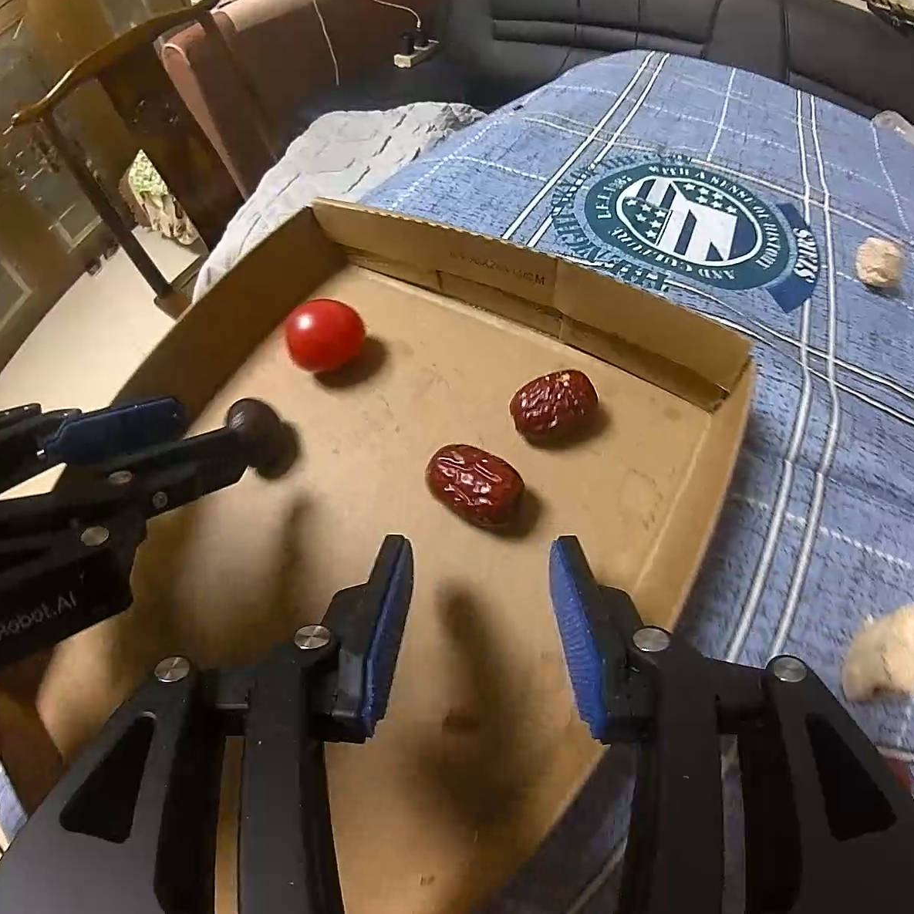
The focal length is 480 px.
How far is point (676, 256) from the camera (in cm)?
20.5
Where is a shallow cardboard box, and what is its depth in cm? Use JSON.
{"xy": [634, 313], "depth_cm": 14.8}
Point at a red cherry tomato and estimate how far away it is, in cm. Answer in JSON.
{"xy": [325, 334], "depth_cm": 16.7}
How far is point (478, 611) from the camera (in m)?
0.134
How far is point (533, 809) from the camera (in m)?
0.102
